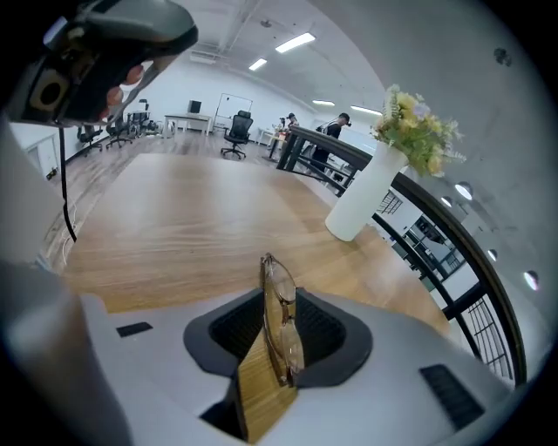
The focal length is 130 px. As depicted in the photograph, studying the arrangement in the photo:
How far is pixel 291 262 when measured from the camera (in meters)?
0.202

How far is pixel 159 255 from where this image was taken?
126 millimetres

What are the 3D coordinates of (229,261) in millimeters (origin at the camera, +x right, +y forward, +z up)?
(-66, 164, -50)

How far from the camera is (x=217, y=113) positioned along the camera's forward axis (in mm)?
3721

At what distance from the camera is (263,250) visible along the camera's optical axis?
20.0 centimetres

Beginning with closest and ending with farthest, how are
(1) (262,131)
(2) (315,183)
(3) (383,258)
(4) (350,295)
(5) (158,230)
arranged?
(5) (158,230) < (4) (350,295) < (3) (383,258) < (2) (315,183) < (1) (262,131)

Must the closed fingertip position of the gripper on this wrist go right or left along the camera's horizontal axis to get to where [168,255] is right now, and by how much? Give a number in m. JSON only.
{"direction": "left", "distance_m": 0.131}

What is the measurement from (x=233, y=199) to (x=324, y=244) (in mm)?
218

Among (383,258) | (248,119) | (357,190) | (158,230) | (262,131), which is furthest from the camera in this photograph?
(262,131)

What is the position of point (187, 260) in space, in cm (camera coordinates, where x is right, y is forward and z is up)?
(-11.4, 14.0, -4.6)

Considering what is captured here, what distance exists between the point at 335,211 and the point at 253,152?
4.335 meters

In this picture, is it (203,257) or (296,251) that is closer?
(203,257)

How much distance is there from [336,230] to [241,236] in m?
0.227

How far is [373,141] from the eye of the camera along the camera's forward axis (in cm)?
346.5

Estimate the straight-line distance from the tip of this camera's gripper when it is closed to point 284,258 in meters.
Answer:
0.099

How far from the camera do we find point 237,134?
2.766m

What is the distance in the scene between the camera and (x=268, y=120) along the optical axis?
14.429 ft

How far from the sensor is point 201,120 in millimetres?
1850

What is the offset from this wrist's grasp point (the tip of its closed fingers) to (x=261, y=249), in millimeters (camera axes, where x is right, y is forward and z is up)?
(-21, 94, 13)

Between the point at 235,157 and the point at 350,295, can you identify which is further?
the point at 235,157

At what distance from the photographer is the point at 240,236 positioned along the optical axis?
0.203 m

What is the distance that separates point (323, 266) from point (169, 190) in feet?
1.092

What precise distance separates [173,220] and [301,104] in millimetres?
6524

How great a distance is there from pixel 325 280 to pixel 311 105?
6752 millimetres

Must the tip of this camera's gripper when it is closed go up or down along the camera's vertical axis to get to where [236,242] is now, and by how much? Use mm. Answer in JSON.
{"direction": "up", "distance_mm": 25}

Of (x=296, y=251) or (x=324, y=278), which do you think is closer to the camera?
(x=324, y=278)

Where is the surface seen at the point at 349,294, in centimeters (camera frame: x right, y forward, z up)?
(11.5, 18.8, -11.8)
